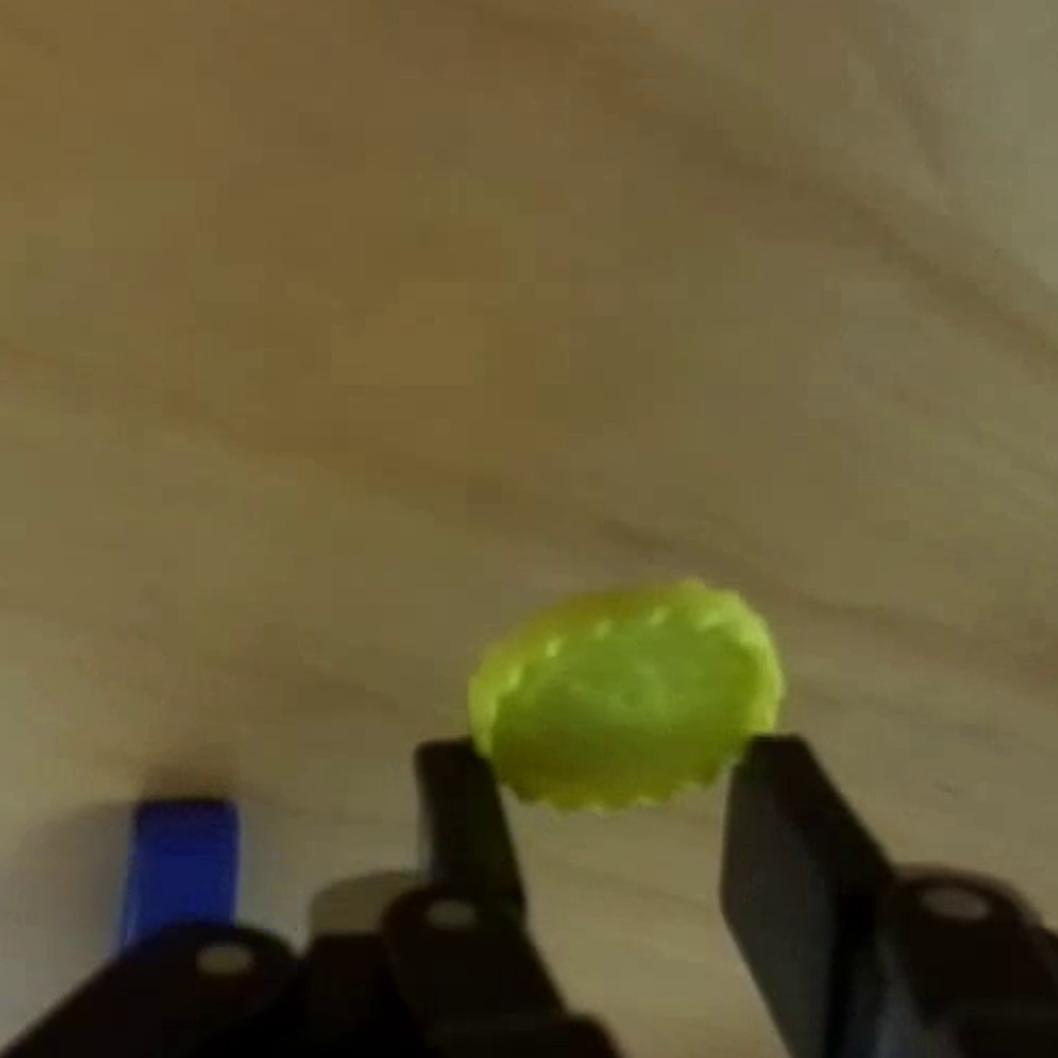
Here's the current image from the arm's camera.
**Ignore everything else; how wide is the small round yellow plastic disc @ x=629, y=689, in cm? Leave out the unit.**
3.2

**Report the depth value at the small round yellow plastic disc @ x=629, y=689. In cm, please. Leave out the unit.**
15.7

